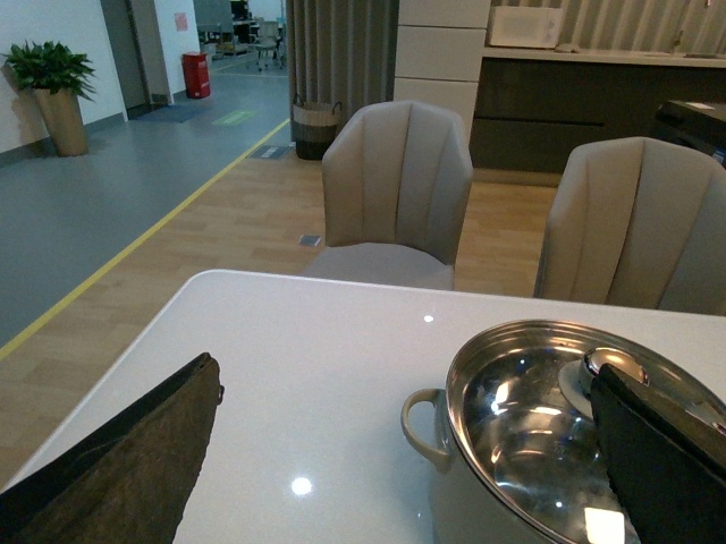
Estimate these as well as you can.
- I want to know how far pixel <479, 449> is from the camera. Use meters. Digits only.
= 0.429
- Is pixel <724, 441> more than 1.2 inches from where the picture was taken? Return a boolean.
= true
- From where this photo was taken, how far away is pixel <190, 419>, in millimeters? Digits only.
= 85
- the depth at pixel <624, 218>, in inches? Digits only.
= 45.0
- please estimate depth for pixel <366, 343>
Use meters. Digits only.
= 0.673
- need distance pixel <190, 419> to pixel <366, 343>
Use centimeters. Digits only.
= 59.4
